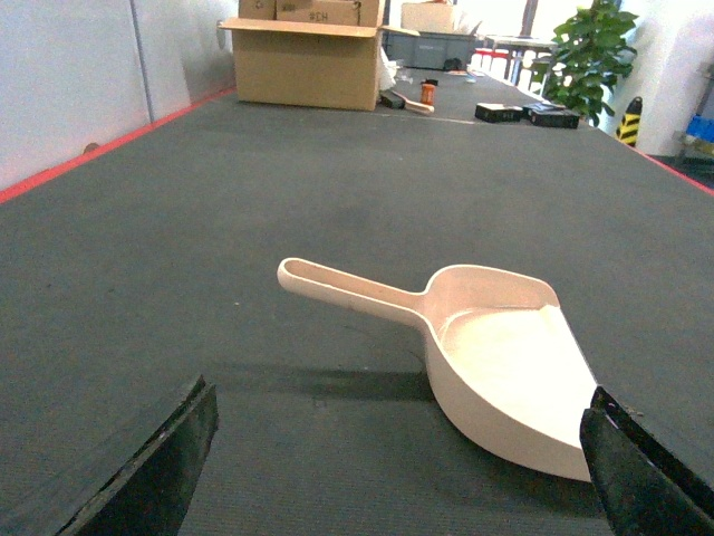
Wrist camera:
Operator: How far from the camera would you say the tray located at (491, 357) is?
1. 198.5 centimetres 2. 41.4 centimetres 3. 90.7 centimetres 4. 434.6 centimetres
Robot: 2
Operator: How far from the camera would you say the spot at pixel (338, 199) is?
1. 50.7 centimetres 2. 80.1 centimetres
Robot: 2
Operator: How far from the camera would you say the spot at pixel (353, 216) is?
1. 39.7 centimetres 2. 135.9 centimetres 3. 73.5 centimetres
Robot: 3
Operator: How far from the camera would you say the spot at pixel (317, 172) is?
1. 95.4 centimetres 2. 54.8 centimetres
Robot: 1
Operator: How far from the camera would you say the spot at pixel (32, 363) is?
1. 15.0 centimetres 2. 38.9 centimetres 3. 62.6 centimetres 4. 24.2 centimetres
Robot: 2
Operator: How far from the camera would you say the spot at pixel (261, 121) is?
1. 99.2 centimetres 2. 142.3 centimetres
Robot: 2
